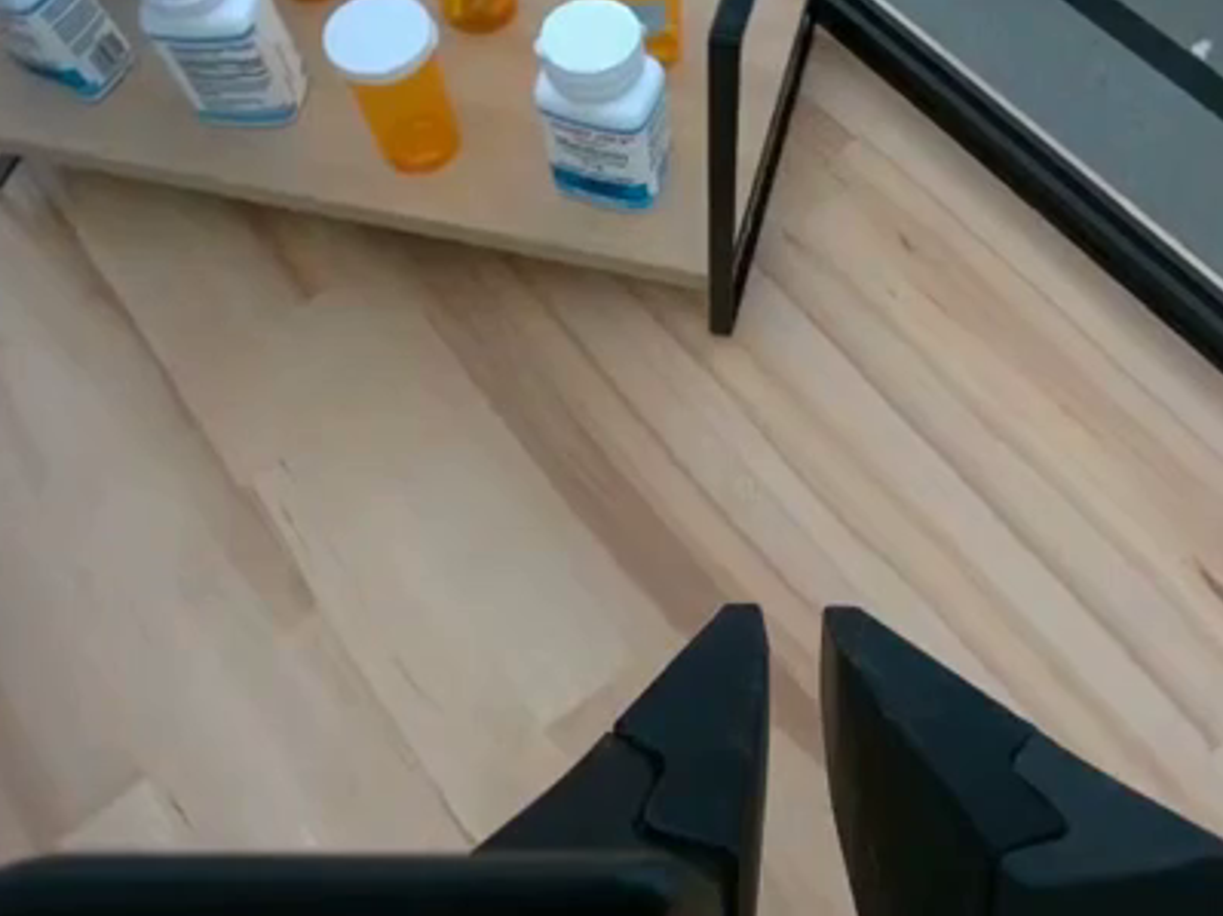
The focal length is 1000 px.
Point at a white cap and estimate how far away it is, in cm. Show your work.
Position in the image: (384, 35)
Endpoints: (323, 36), (436, 36)
Size in pixels = 436 - 323 = 113 px
Actual size: about 4.7 cm
Depth = focal length * actual size / size in pixels = 1000 * 4.7 / 113 = 41.6 cm
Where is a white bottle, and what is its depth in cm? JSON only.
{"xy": [213, 26], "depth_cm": 41.7}
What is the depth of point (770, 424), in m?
0.456
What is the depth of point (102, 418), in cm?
46.5
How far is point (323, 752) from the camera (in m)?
0.402
